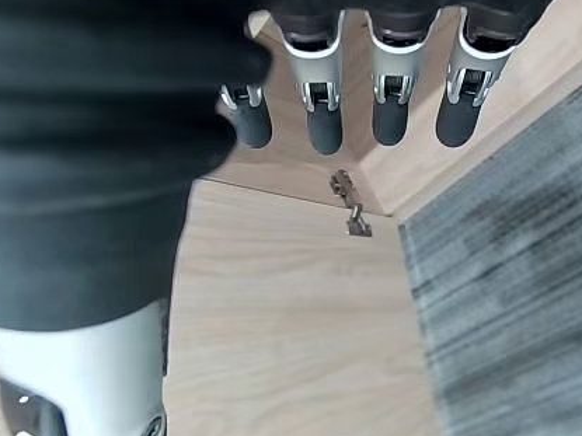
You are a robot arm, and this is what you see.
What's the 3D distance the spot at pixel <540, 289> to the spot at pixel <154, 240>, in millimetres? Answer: 639 mm
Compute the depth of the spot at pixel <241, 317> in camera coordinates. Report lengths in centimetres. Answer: 41.2 cm
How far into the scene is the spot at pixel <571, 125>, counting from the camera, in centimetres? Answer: 57.9 cm
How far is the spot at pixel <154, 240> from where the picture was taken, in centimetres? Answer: 6.2 cm
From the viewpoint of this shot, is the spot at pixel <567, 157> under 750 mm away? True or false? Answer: True
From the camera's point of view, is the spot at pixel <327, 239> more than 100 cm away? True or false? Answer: False
